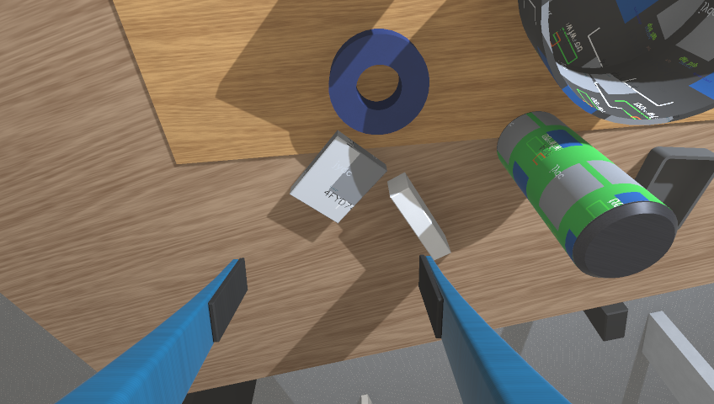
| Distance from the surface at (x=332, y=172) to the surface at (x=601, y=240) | 19.0cm |
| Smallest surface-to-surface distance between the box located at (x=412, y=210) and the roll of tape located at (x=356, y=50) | 4.8cm |
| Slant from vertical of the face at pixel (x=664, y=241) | 90 deg |
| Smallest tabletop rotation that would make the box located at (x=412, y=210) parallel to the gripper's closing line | 59 deg |
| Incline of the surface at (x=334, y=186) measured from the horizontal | 0 deg |
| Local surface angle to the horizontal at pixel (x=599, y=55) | 0 deg |
